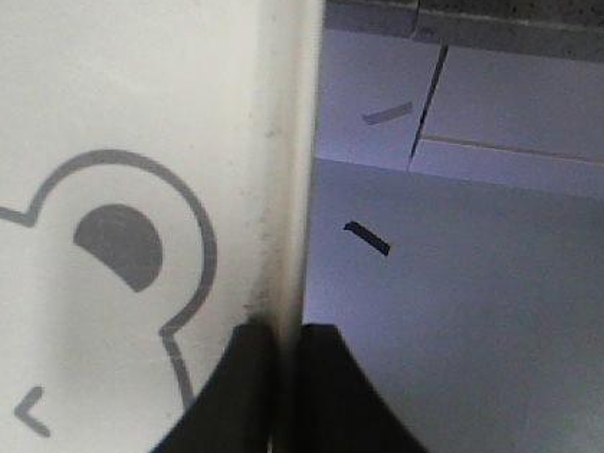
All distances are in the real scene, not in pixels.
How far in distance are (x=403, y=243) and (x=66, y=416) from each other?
3.255ft

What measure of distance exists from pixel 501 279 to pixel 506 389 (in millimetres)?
161

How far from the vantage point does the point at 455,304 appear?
109.2 cm

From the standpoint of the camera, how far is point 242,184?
0.419ft

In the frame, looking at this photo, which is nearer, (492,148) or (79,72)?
(79,72)

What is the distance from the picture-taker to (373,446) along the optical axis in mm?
82

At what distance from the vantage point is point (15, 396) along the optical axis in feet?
0.46

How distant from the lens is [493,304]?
1090mm

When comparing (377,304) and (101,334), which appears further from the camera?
(377,304)

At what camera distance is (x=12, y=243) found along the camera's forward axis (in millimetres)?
133

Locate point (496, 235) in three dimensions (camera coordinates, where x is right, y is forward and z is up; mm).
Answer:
(299, 1108, -13)

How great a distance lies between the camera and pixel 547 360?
3.543 ft

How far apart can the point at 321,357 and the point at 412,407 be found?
3.353 feet

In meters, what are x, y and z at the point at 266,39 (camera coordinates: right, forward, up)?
(-0.006, 0.125, 0.033)

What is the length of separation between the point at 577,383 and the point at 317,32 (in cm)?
106.8

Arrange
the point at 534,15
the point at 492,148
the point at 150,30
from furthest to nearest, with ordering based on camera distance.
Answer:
the point at 492,148 → the point at 534,15 → the point at 150,30

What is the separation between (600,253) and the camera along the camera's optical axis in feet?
3.61

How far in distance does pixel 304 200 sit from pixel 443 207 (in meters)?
1.01

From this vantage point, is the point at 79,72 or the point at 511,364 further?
the point at 511,364

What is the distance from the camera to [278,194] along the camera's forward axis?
0.13 metres

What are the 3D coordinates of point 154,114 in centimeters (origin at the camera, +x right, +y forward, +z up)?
(-2.7, 12.7, 2.0)

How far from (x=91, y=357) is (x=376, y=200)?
0.99m

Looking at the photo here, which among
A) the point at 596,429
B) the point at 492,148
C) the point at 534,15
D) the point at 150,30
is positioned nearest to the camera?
the point at 150,30
